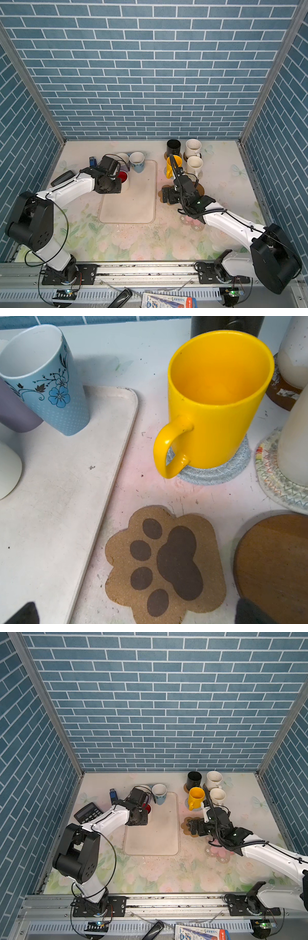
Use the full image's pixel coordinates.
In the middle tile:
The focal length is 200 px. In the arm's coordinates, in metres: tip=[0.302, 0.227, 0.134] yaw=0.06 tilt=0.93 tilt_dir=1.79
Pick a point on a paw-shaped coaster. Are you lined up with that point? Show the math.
Paw-shaped coaster: at (165, 568)
Where the gripper would land, going straight down: (157, 604)
Offset right in the image ~ 0.011 m
Offset up in the image ~ 0.030 m
Image right, in the arm's axes = (cos(yaw), sin(yaw)) = (cos(0.06), sin(0.06)) = (0.998, 0.060)
Image up, in the arm's axes = (-sin(yaw), cos(yaw)) = (-0.060, 0.998)
Move = offset right * image right + offset up * image up = 0.011 * (0.998, 0.060) + 0.030 * (-0.060, 0.998) = (0.009, 0.031) m
New position = tip + move = (0.302, 0.227) + (0.009, 0.031) = (0.311, 0.258) m
Length of the move = sqrt(0.009**2 + 0.031**2) = 0.032 m
Lined up (within 0.02 m)? 0.032 >= 0.02, so no
